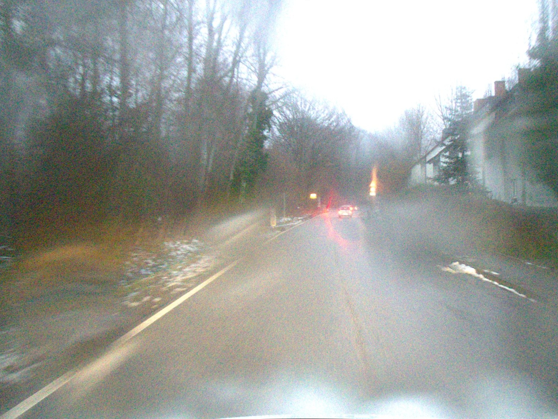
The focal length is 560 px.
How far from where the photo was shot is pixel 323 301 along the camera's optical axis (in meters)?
9.02

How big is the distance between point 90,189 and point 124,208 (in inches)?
196

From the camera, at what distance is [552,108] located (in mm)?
14373

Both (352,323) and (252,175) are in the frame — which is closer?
(352,323)

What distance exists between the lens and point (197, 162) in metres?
31.3

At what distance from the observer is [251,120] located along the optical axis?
39438 mm

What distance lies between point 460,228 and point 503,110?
17.9ft

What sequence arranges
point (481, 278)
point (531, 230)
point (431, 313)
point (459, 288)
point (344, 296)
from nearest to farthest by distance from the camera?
point (431, 313), point (344, 296), point (459, 288), point (481, 278), point (531, 230)

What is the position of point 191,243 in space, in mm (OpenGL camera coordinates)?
(-3882, -1441, -25231)

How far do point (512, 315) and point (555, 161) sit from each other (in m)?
8.36

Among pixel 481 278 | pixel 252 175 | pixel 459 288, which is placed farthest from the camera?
pixel 252 175

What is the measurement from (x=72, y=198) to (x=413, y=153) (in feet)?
191

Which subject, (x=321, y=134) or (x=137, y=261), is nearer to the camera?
(x=137, y=261)

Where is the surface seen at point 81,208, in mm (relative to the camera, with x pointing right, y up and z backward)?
(-4900, 25, -14243)

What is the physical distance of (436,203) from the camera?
993 inches

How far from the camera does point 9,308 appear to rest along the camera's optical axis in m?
9.99

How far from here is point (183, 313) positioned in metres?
8.09

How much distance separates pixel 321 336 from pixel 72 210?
31.4 ft

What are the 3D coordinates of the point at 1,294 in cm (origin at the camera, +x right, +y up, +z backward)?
(-490, -144, -1020)

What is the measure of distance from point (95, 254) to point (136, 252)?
2636 millimetres

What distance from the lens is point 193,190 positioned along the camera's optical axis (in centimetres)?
2633

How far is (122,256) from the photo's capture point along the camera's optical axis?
55.0ft

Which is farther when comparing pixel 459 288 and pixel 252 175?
pixel 252 175
